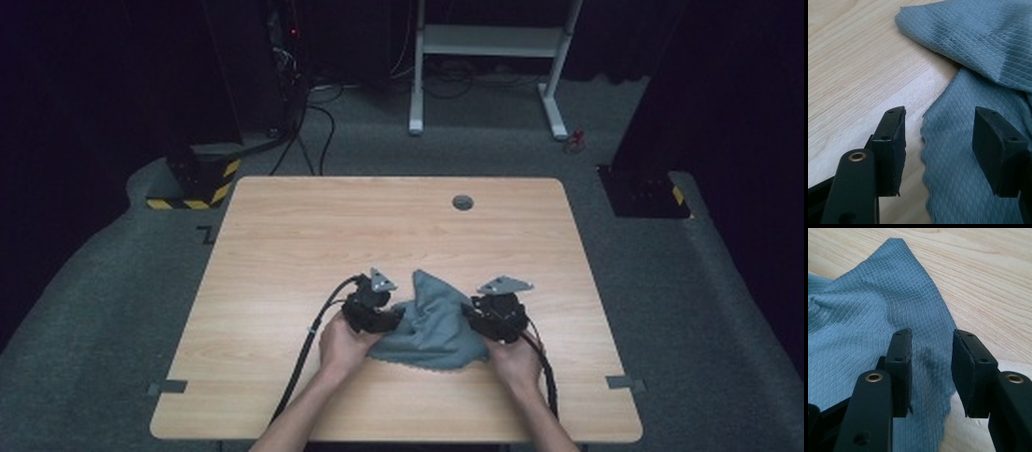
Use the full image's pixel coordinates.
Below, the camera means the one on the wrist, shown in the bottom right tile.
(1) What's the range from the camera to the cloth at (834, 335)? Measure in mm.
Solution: The camera is 129mm from the cloth at (834, 335).
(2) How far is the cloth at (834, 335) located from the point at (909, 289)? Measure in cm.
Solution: My estimate is 6.2cm.
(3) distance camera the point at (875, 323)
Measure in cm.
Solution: Depth: 13.2cm.
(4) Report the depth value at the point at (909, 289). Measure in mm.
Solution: It's roughly 151mm from the lens.
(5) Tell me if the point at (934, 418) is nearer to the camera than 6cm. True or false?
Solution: False.
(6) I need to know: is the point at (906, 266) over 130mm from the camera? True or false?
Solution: True.
